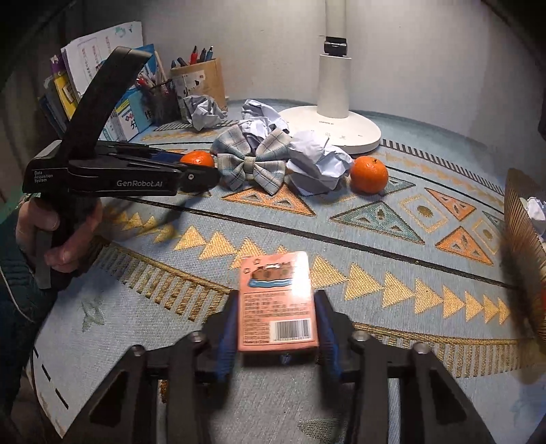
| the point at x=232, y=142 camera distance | 188mm |
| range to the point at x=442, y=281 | 126mm |
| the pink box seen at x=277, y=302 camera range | 107mm |
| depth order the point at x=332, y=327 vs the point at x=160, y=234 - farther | The point at x=160, y=234 |
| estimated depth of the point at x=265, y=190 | 189mm |
